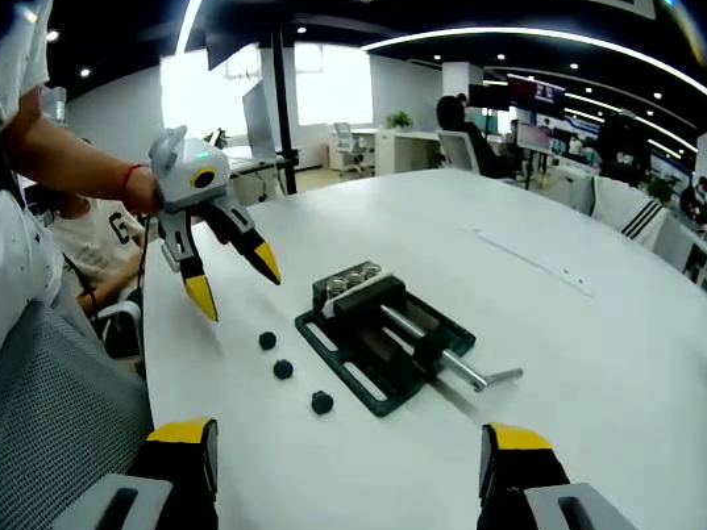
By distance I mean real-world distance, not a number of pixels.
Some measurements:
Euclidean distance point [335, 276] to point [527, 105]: 270 cm.
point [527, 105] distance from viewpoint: 188 cm.
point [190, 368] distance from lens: 24 cm.
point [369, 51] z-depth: 361 cm.
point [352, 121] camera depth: 406 cm.
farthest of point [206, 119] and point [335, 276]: Point [206, 119].
